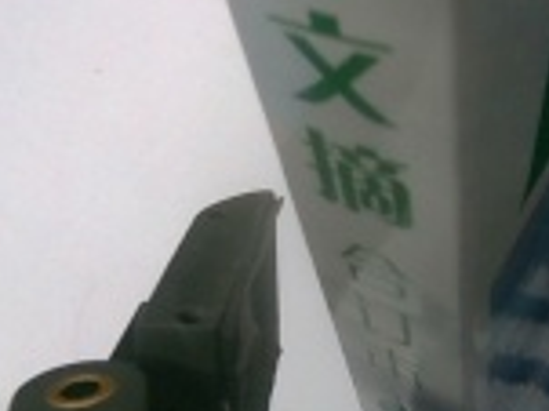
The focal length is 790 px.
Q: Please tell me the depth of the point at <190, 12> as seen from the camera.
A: about 0.391m
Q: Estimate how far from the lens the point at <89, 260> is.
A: about 0.320m
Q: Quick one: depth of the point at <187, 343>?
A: about 0.072m
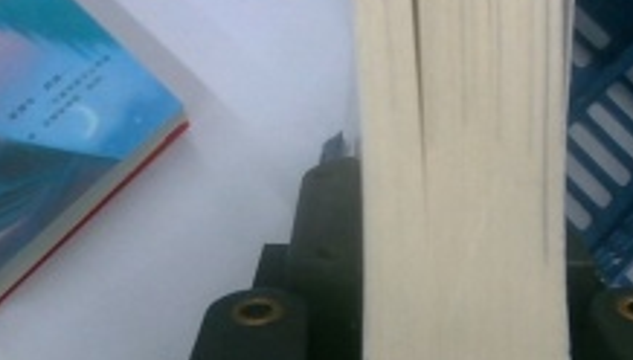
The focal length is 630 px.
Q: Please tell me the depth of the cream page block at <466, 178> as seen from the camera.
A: about 0.071m
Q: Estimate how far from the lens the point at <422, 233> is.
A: about 0.071m
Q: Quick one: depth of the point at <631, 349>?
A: about 0.065m
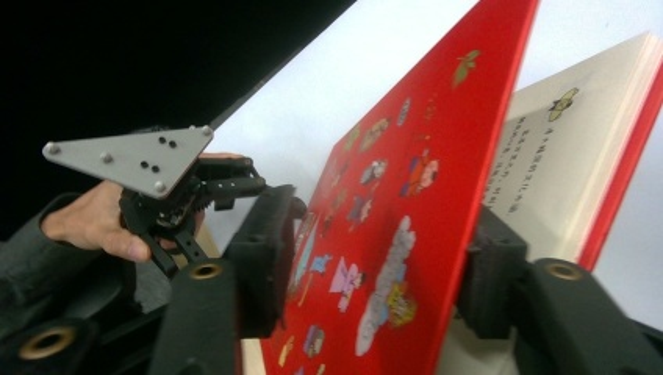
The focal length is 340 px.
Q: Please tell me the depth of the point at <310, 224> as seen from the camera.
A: about 0.292m
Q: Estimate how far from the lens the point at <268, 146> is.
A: about 0.400m
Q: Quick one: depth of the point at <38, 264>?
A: about 0.290m
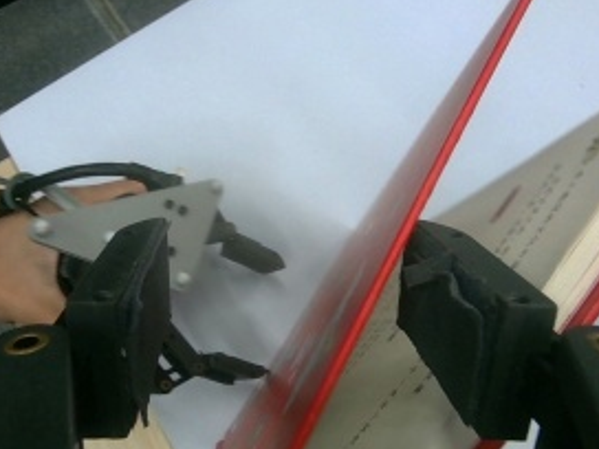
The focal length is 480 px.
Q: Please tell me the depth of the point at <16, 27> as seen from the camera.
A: about 1.312m
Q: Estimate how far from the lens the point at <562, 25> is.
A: about 0.412m
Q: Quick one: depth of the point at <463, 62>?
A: about 0.401m
